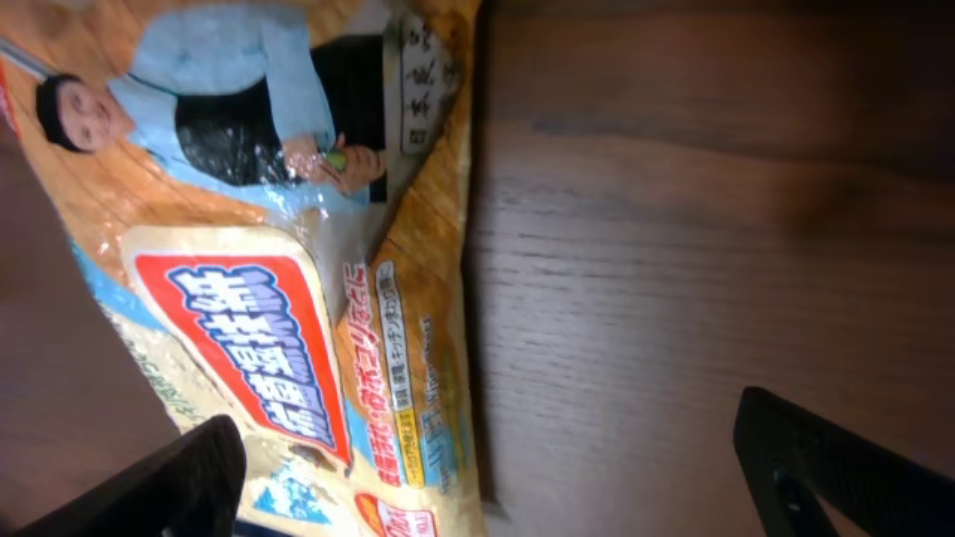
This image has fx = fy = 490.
Calculate the tool-frame translation, excluding approach, that aligns the gripper with the bag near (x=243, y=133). Answer in a sentence.
For a straight-on approach to the bag, shift the end effector 4.6 cm left and 5.5 cm up.
Would the hand remain short of the bag following a 6 cm forward move along its axis? Write 1 for yes and 0 for no.
0
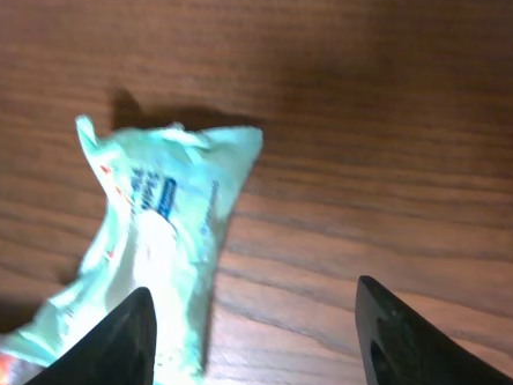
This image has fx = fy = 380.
Calculate the tool-frame translation, excluding approach, that aligns the gripper with the teal wipes pack near (x=171, y=170). Answer in a sentence.
For a straight-on approach to the teal wipes pack near (x=171, y=170), shift the end effector 3.0 cm left and 1.2 cm up.
Would the hand remain short of the teal wipes pack near (x=171, y=170) following a 4 cm forward move along its axis? Write 1 for yes and 0 for no.
1
